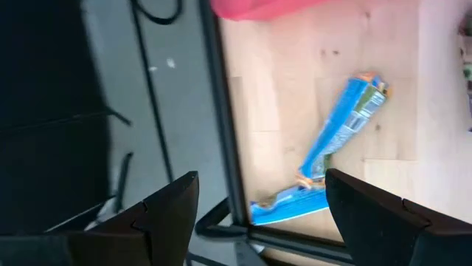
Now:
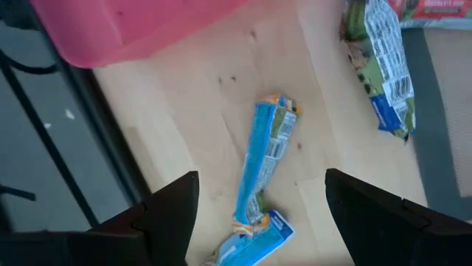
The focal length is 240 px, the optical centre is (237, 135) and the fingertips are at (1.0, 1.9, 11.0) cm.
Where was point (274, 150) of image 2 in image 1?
[353, 123]
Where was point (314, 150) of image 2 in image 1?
[391, 135]
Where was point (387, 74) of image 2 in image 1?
out of view
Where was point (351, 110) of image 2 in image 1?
[444, 104]
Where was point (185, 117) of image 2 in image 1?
[282, 78]
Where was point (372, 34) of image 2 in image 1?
out of view
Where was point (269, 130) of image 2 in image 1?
[354, 104]
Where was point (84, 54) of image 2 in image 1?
[226, 7]
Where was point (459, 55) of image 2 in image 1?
out of view
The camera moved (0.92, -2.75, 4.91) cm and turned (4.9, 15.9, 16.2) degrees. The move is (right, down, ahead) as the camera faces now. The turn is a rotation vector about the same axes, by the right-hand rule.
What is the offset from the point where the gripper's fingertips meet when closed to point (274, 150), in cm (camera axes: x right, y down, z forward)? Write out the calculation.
In image 1: (353, 123)
Lens distortion: small
Without the rotation = (353, 123) rotated by (-4.9, -15.9, -16.2) degrees = (275, 123)
Parallax in y = 123 - 150 = -27 px
Pixels from centre = 123 - 135 = -12 px
Depth = (focal length * move down - pixels from centre * move ahead) / parallax = (240 * (-2.75) - (-12) * 4.91) / (-27) = (-660 - (-58.92)) / (-27) = -601.08 / (-27) = 22.3 cm
Right of the camera = (x - centre x) * depth / focal length = (274 - 237) * 22.3 / 240 = 3.4 cm
Down from the camera = (y - centre y) * depth / focal length = (150 - 135) * 22.3 / 240 = 1.4 cm
Offset = (right, down, depth) - fingertips = (3.4, 1.4, 22.3) - (1.0, 1.9, 11.0) = (2.4, -0.5, 11.3) cm
Between the fingers? no
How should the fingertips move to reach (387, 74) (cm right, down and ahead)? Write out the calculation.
In image 1: out of view, so can't triangulate
Estimated depth ≈ 17.6 cm
Right of the camera ≈ 11.1 cm
Down from the camera ≈ -4.6 cm
Offset = (right, down, depth) - fingertips = (11.1, -4.6, 17.6) - (1.0, 1.9, 11.0) = (10.1, -6.5, 6.6) cm
Between the fingers? no
